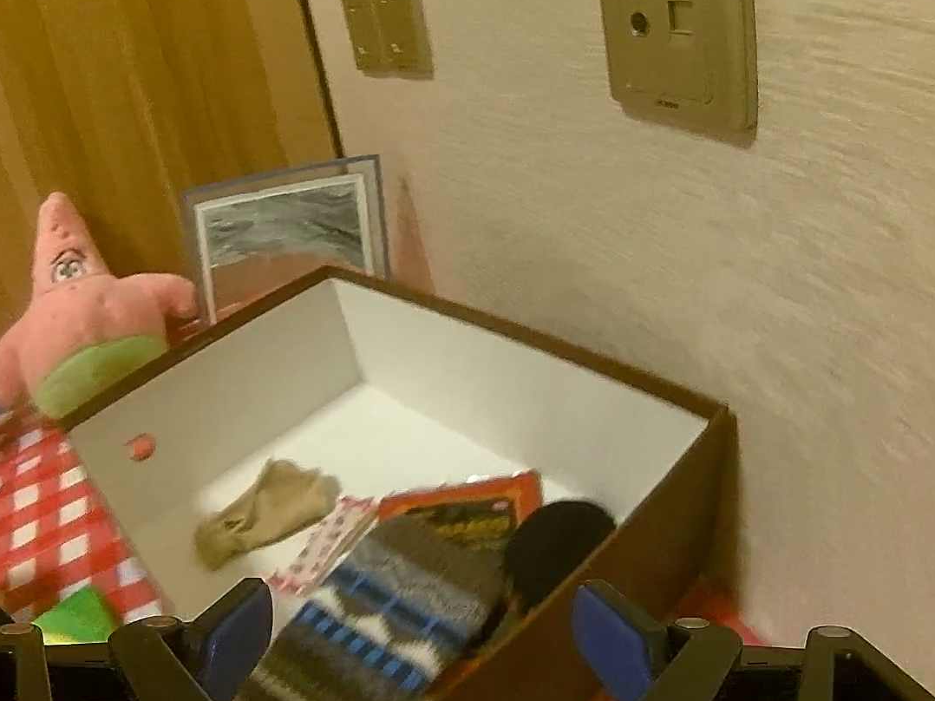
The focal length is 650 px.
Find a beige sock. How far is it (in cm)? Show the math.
Pixel: (260, 513)
Endpoints: (195, 540), (325, 475)
Apparent size = sqrt((325 - 195)**2 + (540 - 475)**2) = 145 px
Real size ~ 10.6 cm
Distance from the camera = focal length * real size / apparent size = 650 * 10.6 / 145 = 47.5 cm
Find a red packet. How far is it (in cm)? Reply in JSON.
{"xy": [469, 507], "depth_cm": 42.7}
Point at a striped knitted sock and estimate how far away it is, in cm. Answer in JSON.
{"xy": [373, 632], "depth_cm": 33.7}
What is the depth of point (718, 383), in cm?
28.9
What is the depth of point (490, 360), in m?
0.41
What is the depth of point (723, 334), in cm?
27.2
